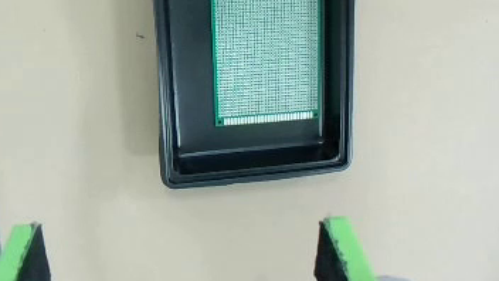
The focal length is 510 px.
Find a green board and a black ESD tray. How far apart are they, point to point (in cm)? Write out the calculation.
Green board: pixel (264, 0), depth ≈ 35.3 cm
Black ESD tray: pixel (202, 153), depth ≈ 37.5 cm
Offset across the image ≈ 11.8 cm
Depth offset = 37.5 - 35.3 = 2.2 cm
Distance = sqrt(offset across the image^2 + depth offset^2) = sqrt(11.8^2 + 2.2^2) = 12.0 cm
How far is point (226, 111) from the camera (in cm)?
37.0
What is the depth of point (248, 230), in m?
0.399
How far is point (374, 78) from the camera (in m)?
0.377
